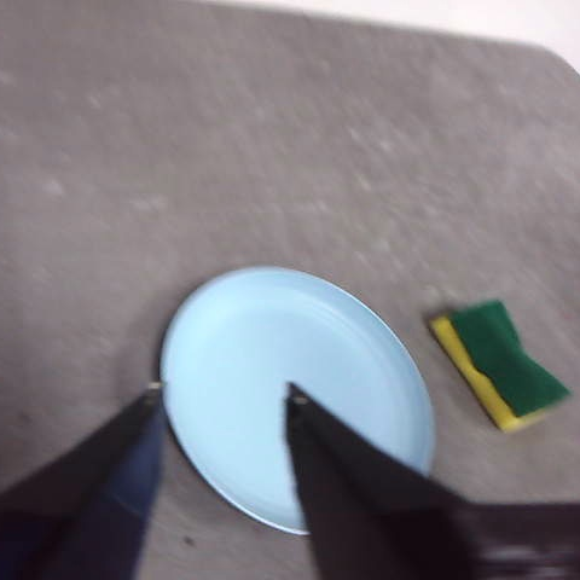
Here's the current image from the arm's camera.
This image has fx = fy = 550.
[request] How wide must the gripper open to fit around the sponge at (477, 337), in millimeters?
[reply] Roughly 53 mm.
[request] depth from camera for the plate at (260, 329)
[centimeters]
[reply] Roughly 42.6 cm.
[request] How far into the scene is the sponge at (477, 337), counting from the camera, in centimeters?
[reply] Roughly 47.0 cm.
